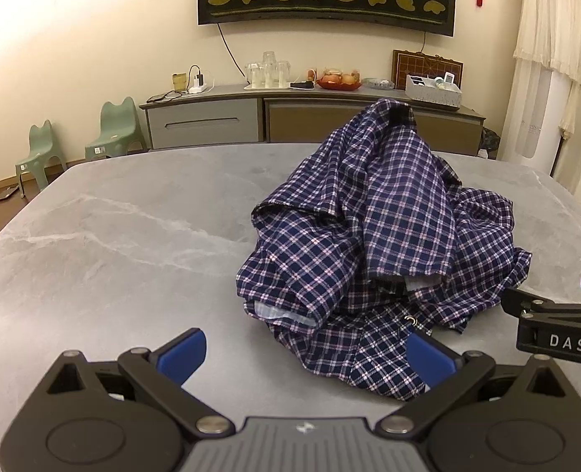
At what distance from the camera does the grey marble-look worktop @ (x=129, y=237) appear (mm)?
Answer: About 386 millimetres from the camera.
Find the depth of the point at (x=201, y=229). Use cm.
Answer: The camera is 38.6 centimetres from the point at (x=201, y=229).
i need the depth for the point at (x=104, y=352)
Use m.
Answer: Maybe 0.241 metres.
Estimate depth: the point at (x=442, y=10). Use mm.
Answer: Maybe 1254 millimetres.
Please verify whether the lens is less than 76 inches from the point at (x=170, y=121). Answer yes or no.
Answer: Yes
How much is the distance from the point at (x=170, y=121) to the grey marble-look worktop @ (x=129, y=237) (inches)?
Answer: Around 49.7 inches, point to point.
